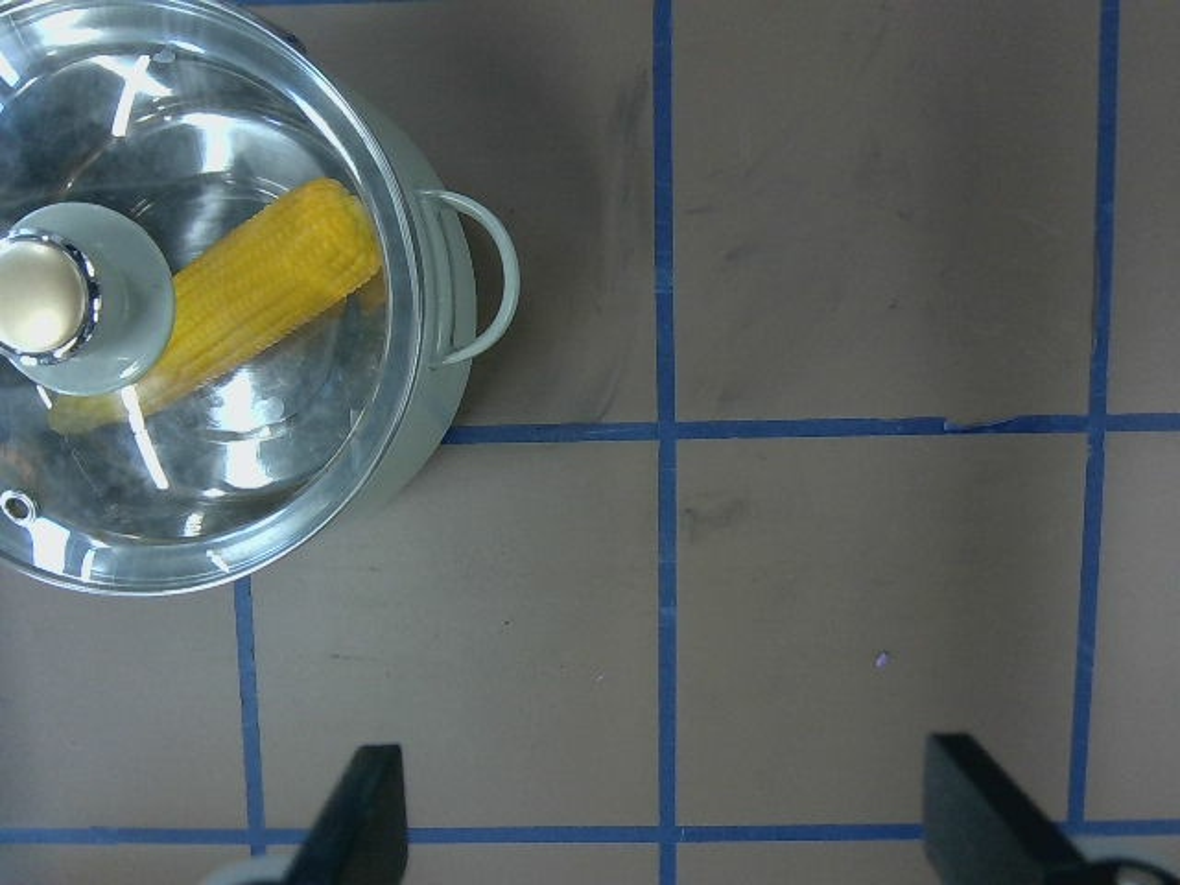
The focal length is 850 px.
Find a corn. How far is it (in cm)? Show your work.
Position in the image: (305, 253)
Edge pixels: (211, 247), (274, 343)
Size in pixels = sqrt((274 - 211)^2 + (343 - 247)^2) = 115 px
True size: about 4.9 cm
Depth = focal length * true size / size in pixels = 850 * 4.9 / 115 = 36.2 cm
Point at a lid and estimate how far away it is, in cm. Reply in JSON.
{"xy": [157, 120], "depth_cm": 39.5}
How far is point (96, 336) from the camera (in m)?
0.29
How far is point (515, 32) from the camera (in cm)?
45.2
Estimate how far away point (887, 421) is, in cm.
47.1
